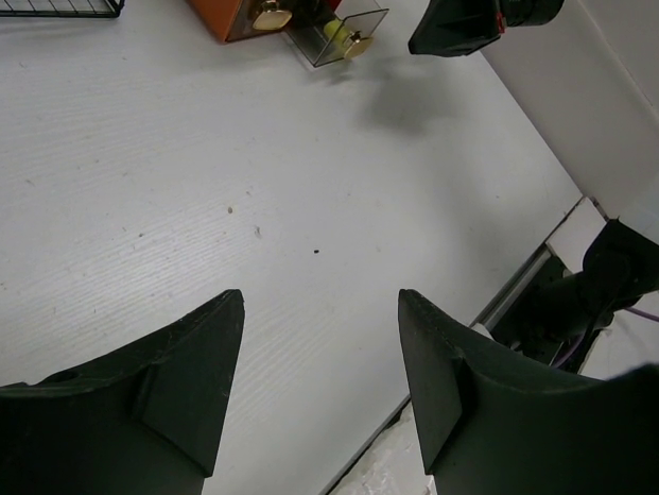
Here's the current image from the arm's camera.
**I'd like the distance from the camera to the point at (215, 285).**
About 30.0 centimeters

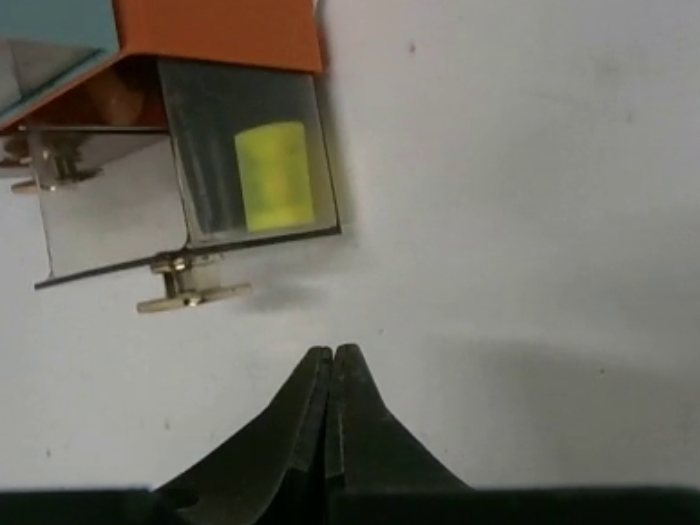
**I'd like the distance from the camera to the point at (639, 359).**
About 17.6 centimeters

